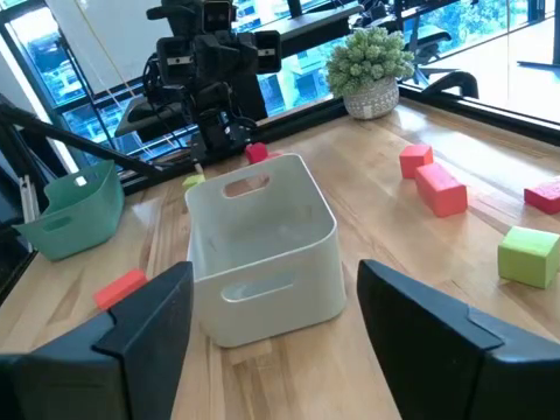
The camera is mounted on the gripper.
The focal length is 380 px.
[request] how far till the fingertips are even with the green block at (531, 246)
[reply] I'd say 14.6 cm.
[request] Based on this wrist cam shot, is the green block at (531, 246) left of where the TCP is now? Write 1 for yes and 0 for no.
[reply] 0
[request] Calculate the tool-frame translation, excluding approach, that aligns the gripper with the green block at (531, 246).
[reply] It's 19.4 cm right and 6.2 cm down.
